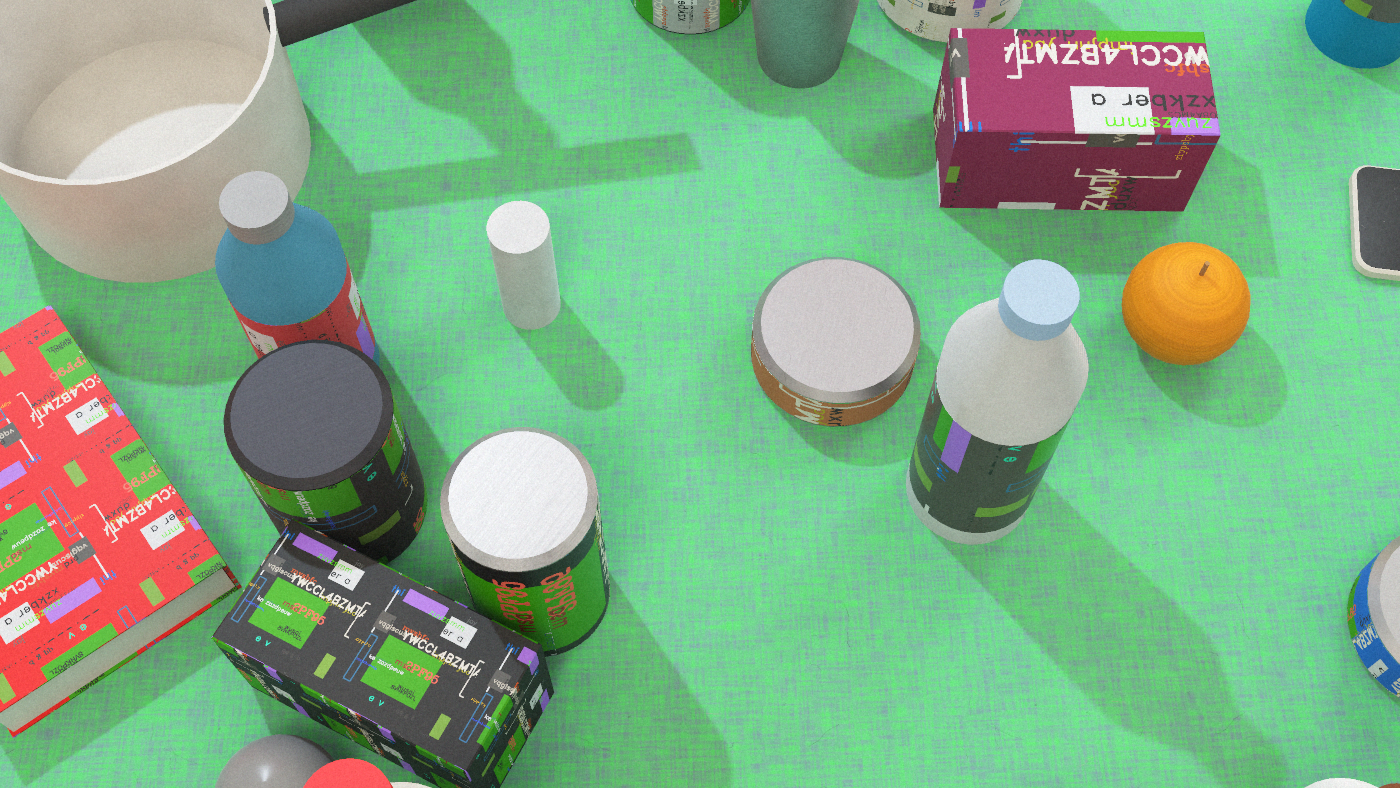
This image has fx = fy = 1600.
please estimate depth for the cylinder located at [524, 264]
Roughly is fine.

0.79 m

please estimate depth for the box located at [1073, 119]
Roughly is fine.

0.82 m

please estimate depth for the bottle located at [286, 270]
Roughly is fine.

0.72 m

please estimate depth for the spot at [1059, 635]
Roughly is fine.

0.77 m

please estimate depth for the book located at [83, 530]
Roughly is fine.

0.76 m

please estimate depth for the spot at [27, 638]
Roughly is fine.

0.73 m

